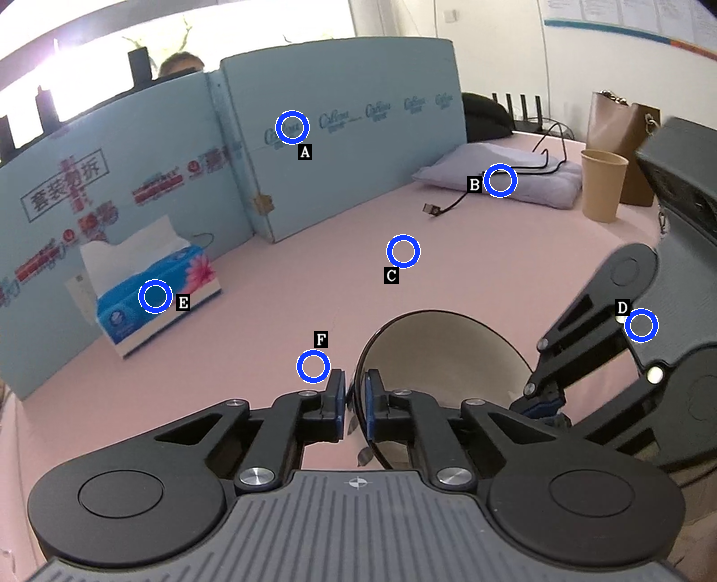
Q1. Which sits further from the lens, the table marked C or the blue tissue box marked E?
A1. The table.

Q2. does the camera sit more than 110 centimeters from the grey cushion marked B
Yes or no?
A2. No.

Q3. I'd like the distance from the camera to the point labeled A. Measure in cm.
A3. 41.7 centimeters.

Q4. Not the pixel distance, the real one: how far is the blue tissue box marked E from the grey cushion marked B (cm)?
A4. 51.0 centimeters.

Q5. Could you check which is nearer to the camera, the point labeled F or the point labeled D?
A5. The point labeled D.

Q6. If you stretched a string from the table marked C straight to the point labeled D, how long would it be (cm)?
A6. 30.5 centimeters.

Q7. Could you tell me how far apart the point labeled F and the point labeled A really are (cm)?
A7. 33.3 centimeters.

